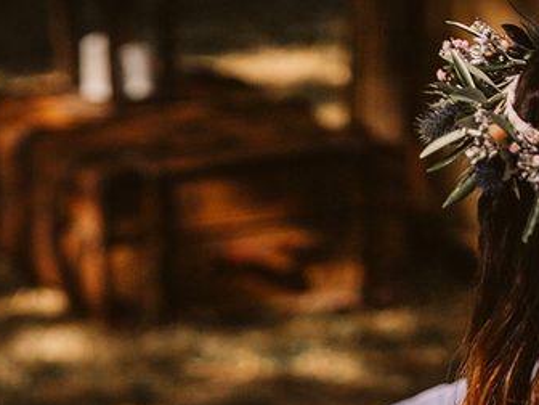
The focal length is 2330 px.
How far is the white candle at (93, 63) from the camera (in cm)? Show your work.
Endpoints: (95, 32), (95, 102)
Actual size ~ 16.0 cm
Size in pixels = 102 - 32 = 70 px
Depth = focal length * actual size / size in pixels = 2330 * 16.0 / 70 = 532.6 cm
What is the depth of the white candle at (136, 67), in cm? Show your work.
Endpoints: (135, 41), (140, 100)
Actual size ~ 13.3 cm
Size in pixels = sqrt((140 - 135)**2 + (100 - 41)**2) = 59 px
Depth = focal length * actual size / size in pixels = 2330 * 13.3 / 59 = 525.2 cm
